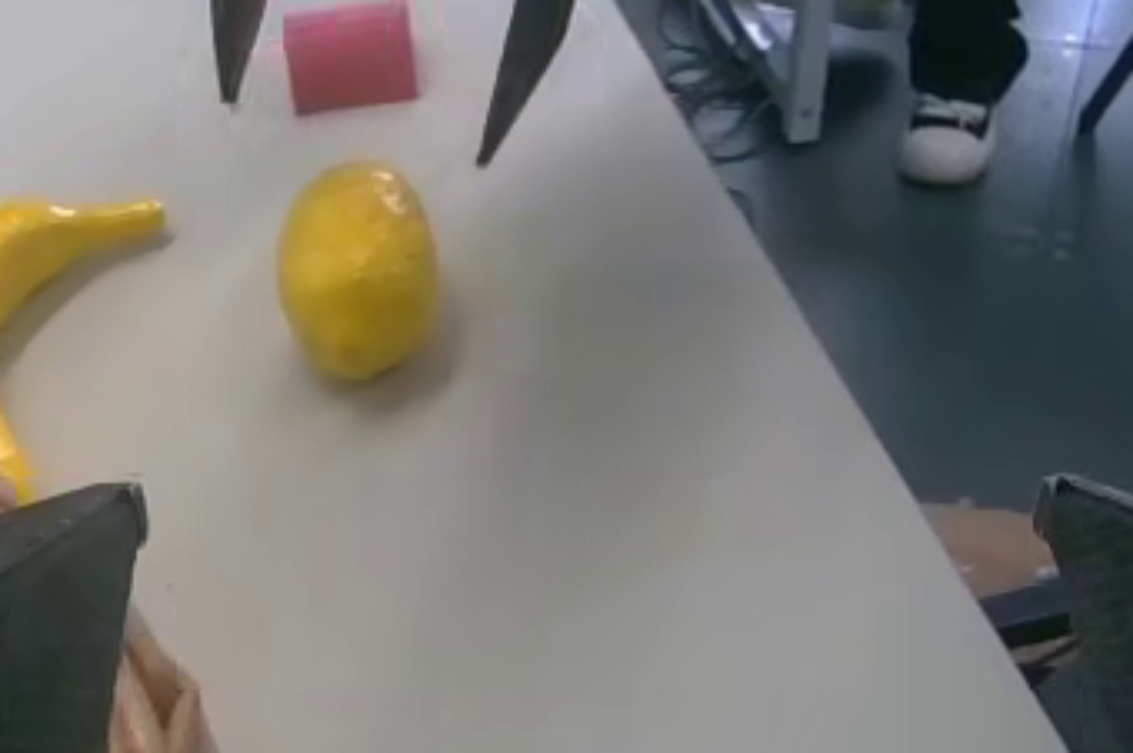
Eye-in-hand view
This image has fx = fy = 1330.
Prompt: Tell me the width of the small pink block in the real world. Use centimeters. Digits only.
Response: 4.6

Prompt: How far away does the small pink block sit from the point where this was shot? Use centimeters. Digits only.
Response: 48.4

